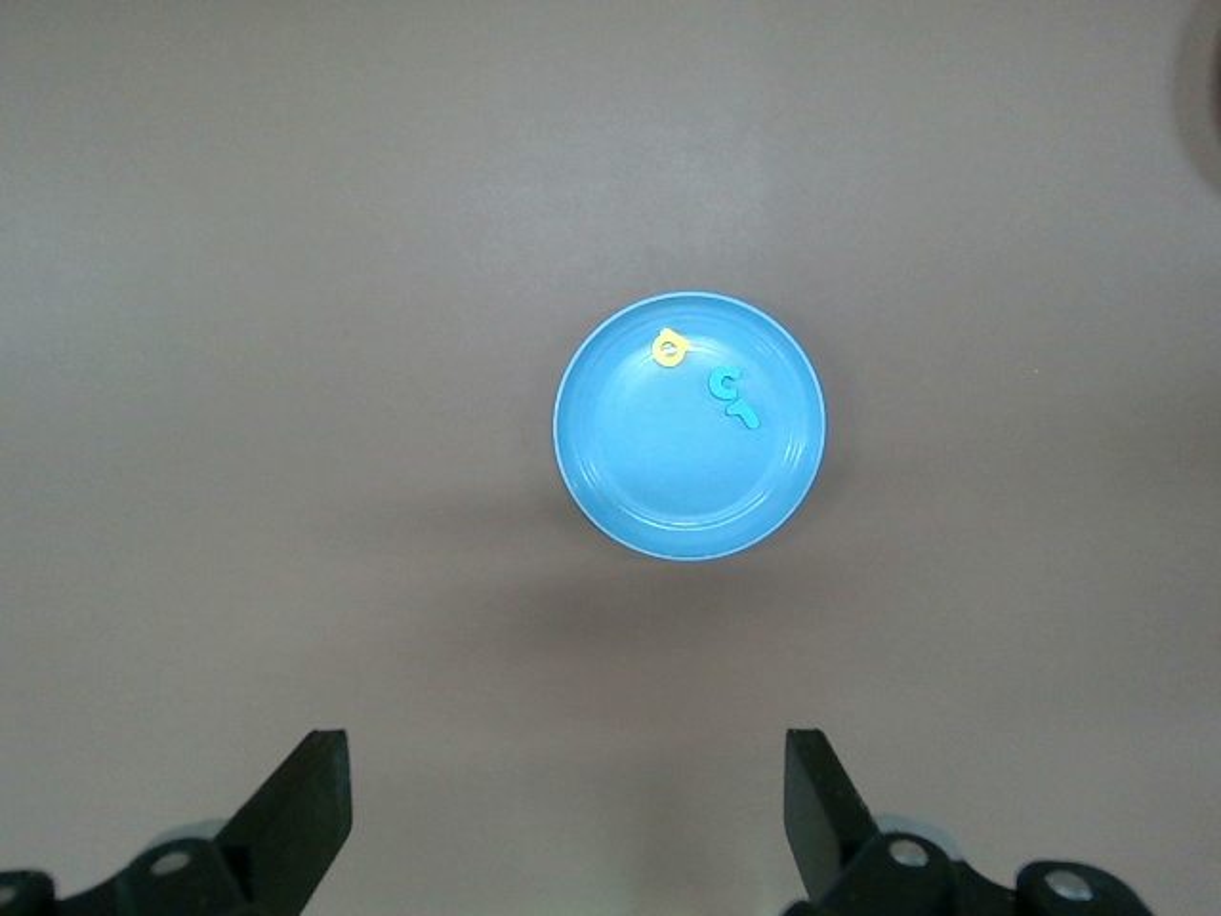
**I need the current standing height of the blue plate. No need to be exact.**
approx. 2 cm

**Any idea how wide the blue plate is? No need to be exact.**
approx. 20 cm

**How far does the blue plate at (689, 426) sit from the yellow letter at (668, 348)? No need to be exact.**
approx. 6 cm

